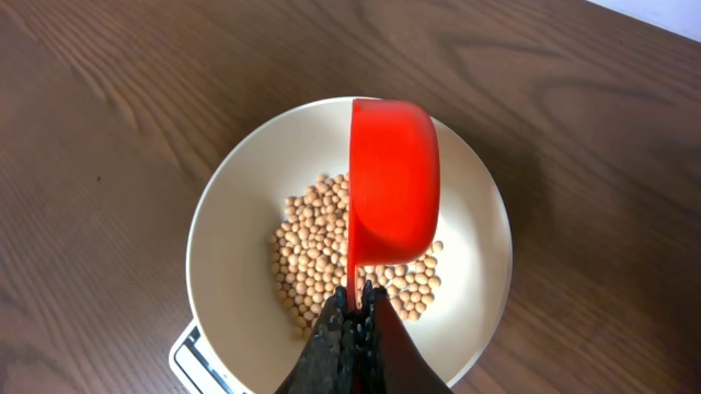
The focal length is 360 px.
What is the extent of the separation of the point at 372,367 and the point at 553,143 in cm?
28.1

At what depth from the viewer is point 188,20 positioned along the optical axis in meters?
0.399

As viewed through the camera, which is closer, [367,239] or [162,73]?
[367,239]

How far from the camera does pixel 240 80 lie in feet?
1.174

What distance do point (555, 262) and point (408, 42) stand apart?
231mm

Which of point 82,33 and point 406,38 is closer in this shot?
point 406,38

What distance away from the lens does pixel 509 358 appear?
0.239m

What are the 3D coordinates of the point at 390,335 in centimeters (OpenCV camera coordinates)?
(0.8, 2.7, 6.9)

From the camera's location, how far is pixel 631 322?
0.234 metres

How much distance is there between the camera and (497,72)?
1.022ft

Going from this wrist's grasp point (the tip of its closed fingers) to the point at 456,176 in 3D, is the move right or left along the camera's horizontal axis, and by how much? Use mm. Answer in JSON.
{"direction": "right", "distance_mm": 60}

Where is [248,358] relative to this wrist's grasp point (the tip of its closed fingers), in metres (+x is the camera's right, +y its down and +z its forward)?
(-0.051, 0.049, 0.087)

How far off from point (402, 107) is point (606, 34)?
1.011 feet

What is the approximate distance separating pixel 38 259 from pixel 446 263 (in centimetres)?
36.5

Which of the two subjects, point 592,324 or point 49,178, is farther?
point 49,178

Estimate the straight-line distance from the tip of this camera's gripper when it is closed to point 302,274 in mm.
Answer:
145

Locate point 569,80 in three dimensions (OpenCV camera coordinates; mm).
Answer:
(188, -97, 298)

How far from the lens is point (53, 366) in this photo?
0.292m

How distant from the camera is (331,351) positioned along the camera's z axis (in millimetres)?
70

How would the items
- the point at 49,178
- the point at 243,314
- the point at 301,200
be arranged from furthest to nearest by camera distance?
the point at 49,178
the point at 301,200
the point at 243,314

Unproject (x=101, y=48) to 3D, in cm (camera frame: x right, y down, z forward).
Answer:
(-28.5, -17.0, 40.8)

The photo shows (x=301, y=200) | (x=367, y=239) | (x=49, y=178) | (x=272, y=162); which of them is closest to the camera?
(x=367, y=239)

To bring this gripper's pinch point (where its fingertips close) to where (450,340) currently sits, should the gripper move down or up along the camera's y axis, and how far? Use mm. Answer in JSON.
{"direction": "down", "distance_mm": 39}

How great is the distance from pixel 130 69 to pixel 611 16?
479 millimetres

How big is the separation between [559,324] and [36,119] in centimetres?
53.6

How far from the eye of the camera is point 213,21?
15.44 inches

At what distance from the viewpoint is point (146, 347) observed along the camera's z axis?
0.284m
